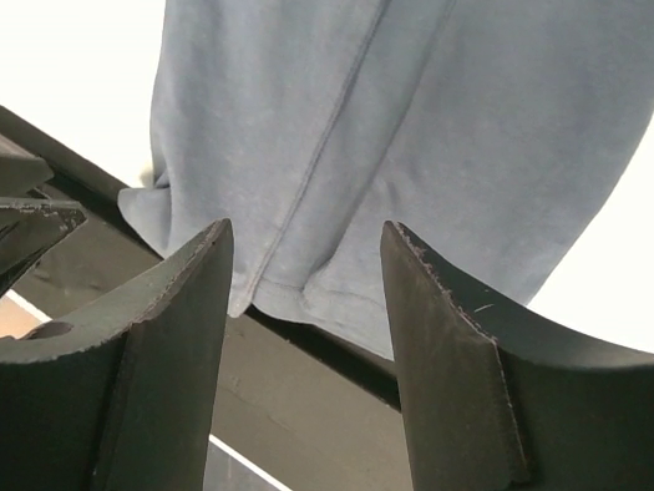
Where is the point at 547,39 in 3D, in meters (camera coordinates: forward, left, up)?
(0.210, -0.094, 0.089)

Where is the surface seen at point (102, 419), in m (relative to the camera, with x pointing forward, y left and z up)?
(0.066, 0.031, -0.024)

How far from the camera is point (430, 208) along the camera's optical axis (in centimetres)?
24.7

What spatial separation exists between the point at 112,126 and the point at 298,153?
6.11 inches

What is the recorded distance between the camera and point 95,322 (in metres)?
0.08

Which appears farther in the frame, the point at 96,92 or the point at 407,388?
the point at 96,92

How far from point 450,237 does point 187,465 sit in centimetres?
18.0

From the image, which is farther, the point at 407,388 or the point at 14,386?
the point at 407,388

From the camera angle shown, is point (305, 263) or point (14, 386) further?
point (305, 263)

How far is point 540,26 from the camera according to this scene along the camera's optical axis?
0.21 meters

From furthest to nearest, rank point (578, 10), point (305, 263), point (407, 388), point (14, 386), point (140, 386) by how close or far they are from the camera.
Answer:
point (305, 263) → point (578, 10) → point (407, 388) → point (140, 386) → point (14, 386)

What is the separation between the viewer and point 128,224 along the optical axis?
1.100 ft

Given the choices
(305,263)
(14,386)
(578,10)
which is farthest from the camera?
(305,263)

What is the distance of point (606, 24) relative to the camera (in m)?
0.20

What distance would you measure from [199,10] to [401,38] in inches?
4.21

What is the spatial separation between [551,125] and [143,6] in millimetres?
246

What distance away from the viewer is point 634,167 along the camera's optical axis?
235 mm

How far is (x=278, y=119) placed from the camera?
0.25m

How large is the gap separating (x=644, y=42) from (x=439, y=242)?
122 mm

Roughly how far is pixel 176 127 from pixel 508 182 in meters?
0.18

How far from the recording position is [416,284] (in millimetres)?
111

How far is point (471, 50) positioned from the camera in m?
0.22

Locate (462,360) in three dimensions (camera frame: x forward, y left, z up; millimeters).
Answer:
(82, -22, -19)
